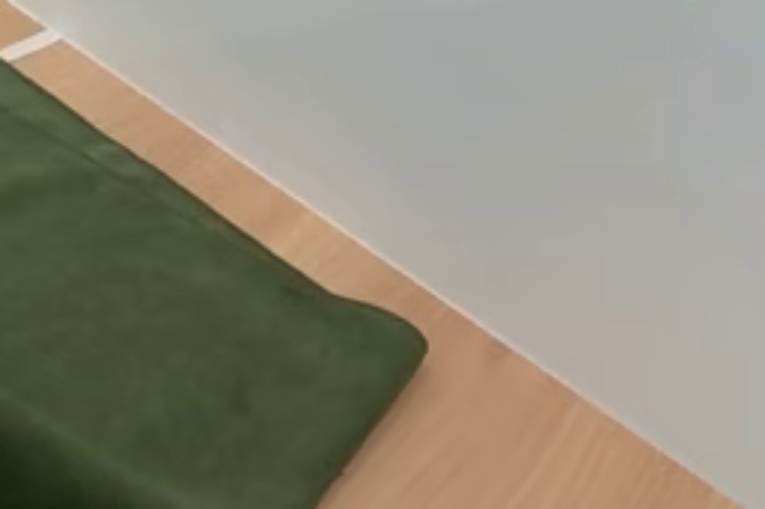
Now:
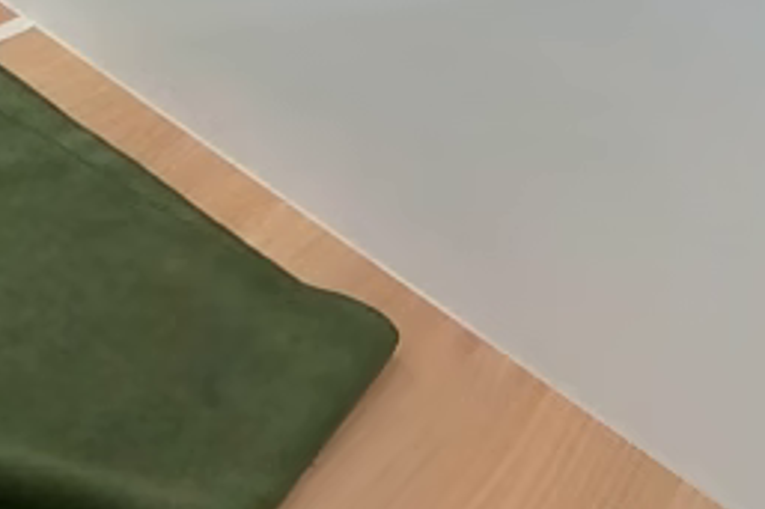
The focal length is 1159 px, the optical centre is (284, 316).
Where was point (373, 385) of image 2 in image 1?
[402, 394]
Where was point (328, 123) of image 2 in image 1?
[356, 133]
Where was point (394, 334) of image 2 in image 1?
[423, 344]
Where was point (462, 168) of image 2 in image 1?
[490, 177]
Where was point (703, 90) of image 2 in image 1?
[733, 97]
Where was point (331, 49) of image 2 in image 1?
[358, 59]
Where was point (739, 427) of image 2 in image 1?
out of view
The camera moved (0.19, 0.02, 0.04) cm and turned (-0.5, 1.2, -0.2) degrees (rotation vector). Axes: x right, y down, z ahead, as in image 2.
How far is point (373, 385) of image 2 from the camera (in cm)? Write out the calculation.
Match in image 1: (402, 394)
Lens distortion: small
Without the rotation = (402, 394) rotated by (0.5, -1.2, 0.2) degrees = (377, 384)
Parallax in x = 377 - 373 = 4 px, too small to triangulate
Depth by eye ≈ 57.9 cm
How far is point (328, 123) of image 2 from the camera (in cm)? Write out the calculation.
Match in image 1: (356, 133)
Lens distortion: small
Without the rotation = (356, 133) rotated by (0.5, -1.2, 0.2) degrees = (332, 123)
Parallax in x = 332 - 328 = 4 px, too small to triangulate
Depth by eye ≈ 62.2 cm
